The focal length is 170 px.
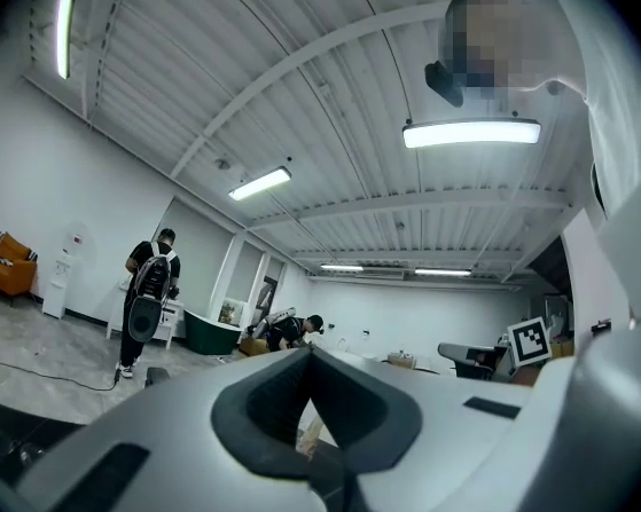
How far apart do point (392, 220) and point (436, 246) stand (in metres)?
1.25

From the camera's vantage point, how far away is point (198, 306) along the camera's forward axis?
302.9cm

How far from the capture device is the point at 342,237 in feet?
12.27

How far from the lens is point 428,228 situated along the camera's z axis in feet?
8.90

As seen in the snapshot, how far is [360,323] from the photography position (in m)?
4.35

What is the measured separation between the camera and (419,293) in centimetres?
403.1

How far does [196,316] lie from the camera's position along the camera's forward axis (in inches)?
97.03

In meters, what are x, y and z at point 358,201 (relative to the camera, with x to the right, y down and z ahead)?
(0.562, -0.819, 2.507)

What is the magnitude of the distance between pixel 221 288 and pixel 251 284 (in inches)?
36.82

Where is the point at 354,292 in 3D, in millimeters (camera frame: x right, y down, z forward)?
(961, 1012, 4695)

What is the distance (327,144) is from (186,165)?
7.749 feet

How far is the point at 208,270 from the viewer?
3.23 m

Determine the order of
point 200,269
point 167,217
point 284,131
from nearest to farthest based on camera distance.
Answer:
point 284,131 → point 167,217 → point 200,269

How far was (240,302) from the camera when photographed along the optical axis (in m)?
3.94

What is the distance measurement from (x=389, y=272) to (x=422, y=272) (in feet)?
3.00

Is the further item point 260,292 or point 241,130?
point 260,292

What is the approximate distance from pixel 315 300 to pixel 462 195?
14.320ft

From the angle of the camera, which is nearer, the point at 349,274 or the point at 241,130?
the point at 241,130

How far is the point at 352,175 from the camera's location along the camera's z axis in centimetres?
213.1

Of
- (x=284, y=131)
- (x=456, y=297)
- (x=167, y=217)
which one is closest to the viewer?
(x=284, y=131)

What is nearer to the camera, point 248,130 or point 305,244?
point 248,130

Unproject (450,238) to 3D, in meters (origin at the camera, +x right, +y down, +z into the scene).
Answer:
(2.367, -0.342, 2.789)

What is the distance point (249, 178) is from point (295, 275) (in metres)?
3.28
